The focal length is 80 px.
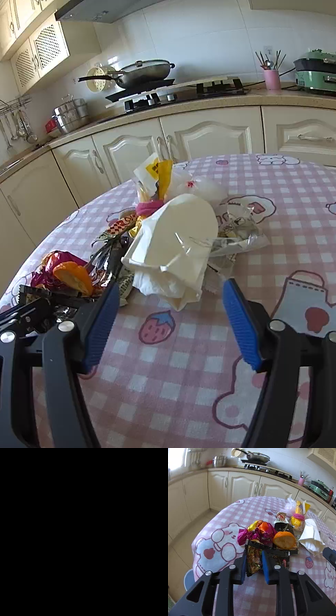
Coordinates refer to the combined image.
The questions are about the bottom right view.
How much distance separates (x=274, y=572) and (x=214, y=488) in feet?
4.09

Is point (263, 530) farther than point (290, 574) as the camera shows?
Yes

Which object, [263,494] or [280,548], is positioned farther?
[263,494]

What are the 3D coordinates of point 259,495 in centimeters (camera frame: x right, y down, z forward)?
(8.1, -39.6, 80.8)

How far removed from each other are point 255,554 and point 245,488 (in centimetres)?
87.2

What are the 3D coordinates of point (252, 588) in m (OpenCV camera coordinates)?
(0.000, 0.080, 0.092)

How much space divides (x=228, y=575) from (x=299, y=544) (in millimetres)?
173

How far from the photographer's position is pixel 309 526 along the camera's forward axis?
5.70 inches

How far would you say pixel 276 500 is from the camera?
1.032 ft

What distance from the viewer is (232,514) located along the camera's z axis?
0.648 ft

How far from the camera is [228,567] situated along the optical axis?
7.5 cm

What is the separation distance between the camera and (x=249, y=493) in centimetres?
83.0

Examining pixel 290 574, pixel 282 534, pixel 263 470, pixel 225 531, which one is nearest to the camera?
pixel 290 574

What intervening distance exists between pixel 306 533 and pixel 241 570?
0.15m

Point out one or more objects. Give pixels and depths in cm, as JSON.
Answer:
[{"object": "dark patterned snack wrapper", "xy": [253, 562], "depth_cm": 10.6}, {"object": "pink checked tablecloth", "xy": [256, 594], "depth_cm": 8.7}, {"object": "yellow packet", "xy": [296, 522], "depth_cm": 18.0}]

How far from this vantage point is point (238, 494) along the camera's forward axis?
2.924 ft

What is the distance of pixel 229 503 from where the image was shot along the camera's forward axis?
1.03m

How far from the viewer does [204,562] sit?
10.2 centimetres
